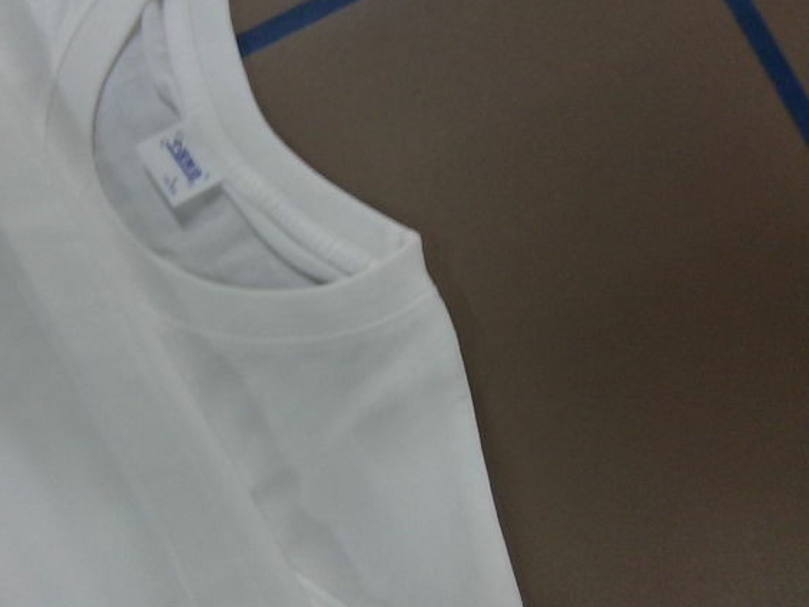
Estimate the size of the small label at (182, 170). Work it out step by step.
Physical size: about 2.9 cm
Edges: (160, 134), (198, 195)
Size in the image = sqrt((198 - 160)^2 + (195 - 134)^2) = 72 px
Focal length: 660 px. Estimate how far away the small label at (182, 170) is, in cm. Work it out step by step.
Distance from the camera = focal length * physical size / size in the image = 660 * 2.9 / 72 = 26.6 cm
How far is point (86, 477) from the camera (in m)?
0.263
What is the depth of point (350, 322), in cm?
26.0
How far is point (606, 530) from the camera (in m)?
0.255
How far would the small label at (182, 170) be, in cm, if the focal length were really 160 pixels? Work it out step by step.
Distance from the camera = focal length * physical size / size in the image = 160 * 2.9 / 72 = 6.4 cm
